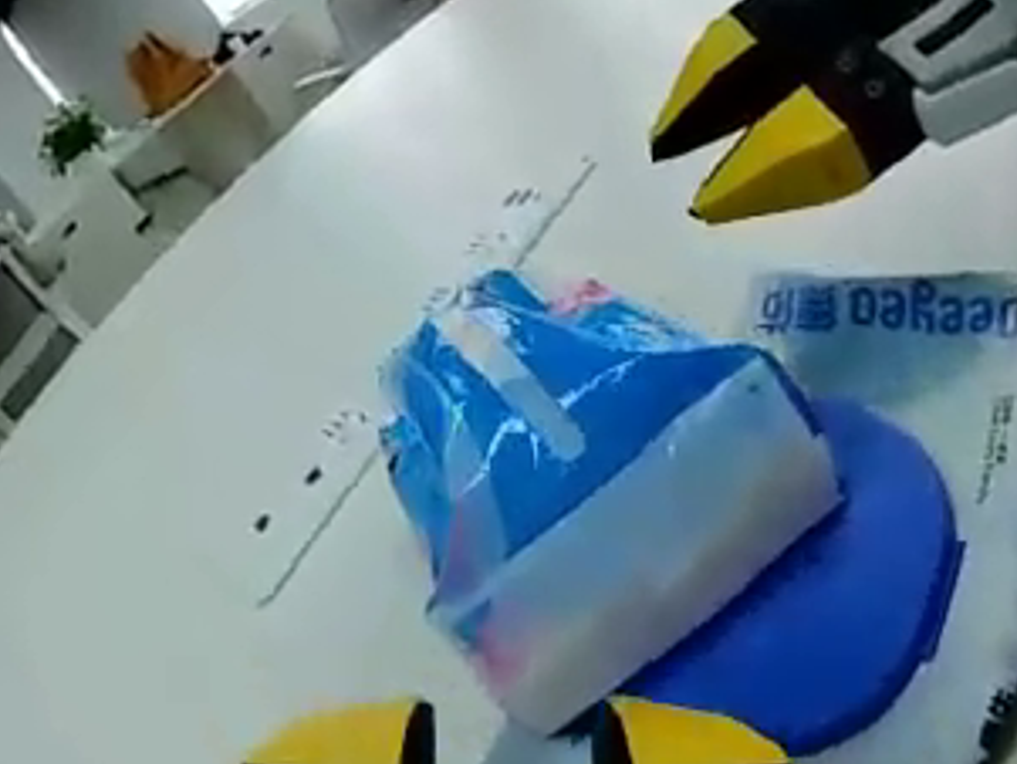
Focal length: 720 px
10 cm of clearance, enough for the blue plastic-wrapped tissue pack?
Yes.
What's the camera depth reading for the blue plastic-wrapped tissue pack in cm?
The blue plastic-wrapped tissue pack sits about 15.2 cm away.
